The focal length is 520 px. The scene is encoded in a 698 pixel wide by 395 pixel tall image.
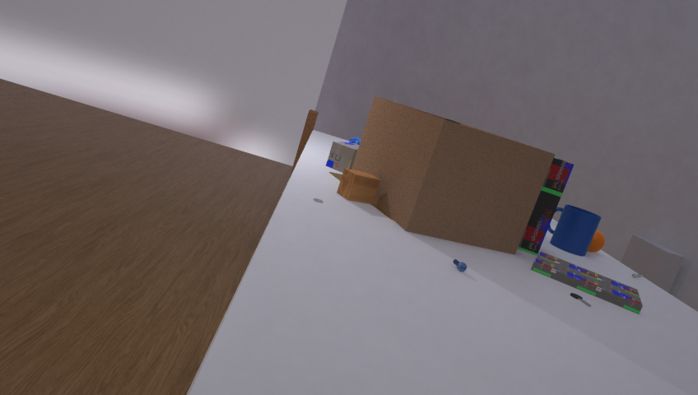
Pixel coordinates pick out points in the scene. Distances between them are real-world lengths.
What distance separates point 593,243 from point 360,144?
666 millimetres

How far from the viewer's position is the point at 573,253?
1286 millimetres

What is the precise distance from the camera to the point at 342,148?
140.1cm

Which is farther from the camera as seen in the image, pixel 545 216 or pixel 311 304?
pixel 545 216

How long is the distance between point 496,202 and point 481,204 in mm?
33

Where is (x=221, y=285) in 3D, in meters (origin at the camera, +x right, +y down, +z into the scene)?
(-0.591, 0.409, 2.391)

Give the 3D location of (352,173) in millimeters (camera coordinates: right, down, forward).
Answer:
(8, -51, 1086)

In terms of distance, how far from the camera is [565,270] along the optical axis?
100.5 centimetres

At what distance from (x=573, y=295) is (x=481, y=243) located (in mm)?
204

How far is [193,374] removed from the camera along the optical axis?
1.709 meters

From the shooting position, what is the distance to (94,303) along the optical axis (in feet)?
6.340

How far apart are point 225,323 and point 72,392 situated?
4.221ft

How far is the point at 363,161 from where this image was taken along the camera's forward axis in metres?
1.259

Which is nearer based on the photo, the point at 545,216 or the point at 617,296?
the point at 617,296

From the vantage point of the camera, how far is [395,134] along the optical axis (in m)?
1.120

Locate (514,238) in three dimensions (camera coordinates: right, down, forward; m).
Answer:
(0.340, 0.084, 1.061)

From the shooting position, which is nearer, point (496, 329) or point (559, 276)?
point (496, 329)

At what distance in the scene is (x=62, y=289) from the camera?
195.9cm

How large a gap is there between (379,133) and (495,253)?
381mm

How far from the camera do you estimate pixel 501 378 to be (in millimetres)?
517

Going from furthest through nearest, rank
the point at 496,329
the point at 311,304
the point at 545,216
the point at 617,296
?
1. the point at 545,216
2. the point at 617,296
3. the point at 496,329
4. the point at 311,304

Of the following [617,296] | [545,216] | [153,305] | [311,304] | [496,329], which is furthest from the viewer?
[153,305]

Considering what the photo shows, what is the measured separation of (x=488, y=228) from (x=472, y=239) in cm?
3.9
